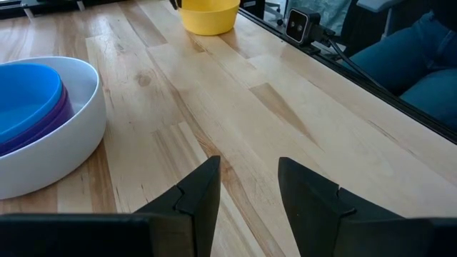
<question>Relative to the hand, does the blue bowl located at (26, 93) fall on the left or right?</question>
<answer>left</answer>
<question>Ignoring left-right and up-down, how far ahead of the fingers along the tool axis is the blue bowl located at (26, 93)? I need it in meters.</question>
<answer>0.151 m</answer>
